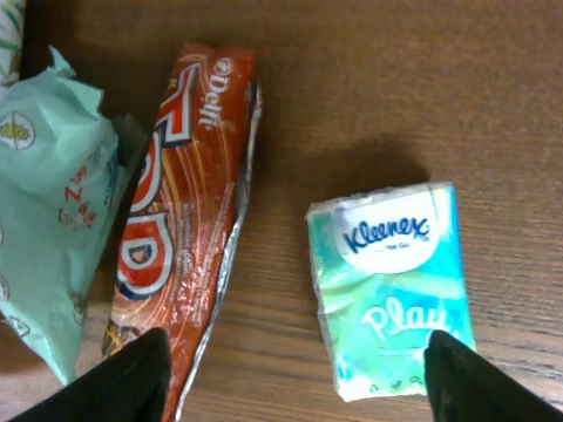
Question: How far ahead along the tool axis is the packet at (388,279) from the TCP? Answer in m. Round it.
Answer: 0.04

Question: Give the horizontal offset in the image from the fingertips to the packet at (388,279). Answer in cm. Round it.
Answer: 3 right

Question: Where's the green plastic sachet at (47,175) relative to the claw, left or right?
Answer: left

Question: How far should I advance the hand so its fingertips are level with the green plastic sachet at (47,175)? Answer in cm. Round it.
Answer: 5

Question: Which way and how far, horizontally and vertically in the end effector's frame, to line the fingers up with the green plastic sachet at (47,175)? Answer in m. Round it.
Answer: 0.09 left; 0.03 up

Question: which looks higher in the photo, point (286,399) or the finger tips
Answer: the finger tips

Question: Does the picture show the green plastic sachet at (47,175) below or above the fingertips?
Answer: above

